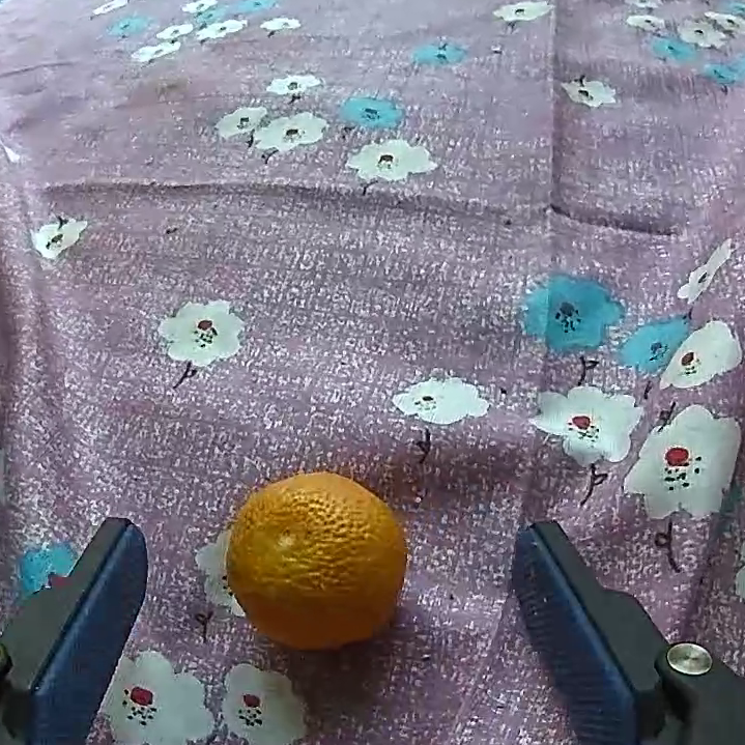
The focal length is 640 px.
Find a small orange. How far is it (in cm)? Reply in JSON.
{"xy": [318, 560], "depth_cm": 10.0}
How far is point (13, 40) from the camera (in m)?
0.374
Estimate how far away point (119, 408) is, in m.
0.161
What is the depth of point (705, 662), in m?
0.067
